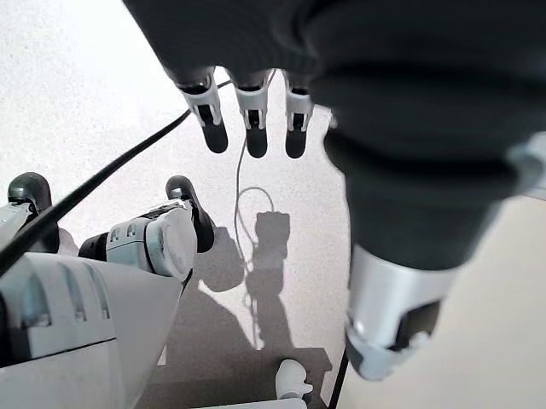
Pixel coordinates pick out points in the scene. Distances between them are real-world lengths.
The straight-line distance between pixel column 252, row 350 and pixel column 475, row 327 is 535 mm.
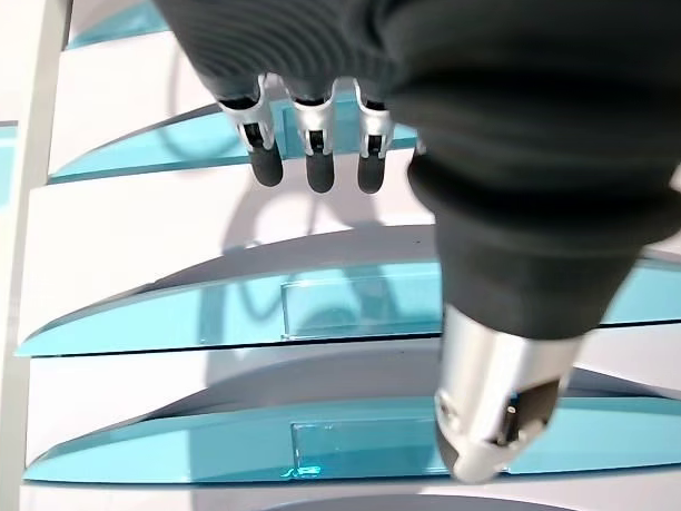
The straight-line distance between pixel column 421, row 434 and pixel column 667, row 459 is 87 mm.
